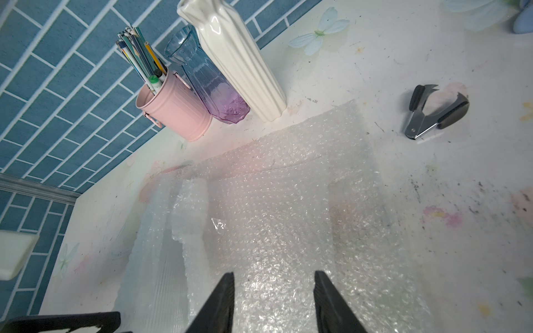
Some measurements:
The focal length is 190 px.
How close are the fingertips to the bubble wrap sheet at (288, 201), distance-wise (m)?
0.164
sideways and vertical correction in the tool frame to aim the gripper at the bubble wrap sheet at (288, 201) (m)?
right by 0.026 / down by 0.061
